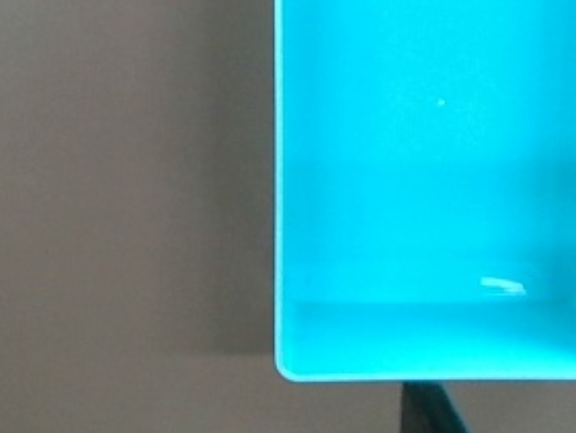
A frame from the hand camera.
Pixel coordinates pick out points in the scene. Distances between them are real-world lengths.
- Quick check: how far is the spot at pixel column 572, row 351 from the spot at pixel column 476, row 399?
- approx. 11.3 centimeters
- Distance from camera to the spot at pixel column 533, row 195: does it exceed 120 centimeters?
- no
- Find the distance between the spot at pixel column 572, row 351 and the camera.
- approx. 55.1 centimeters
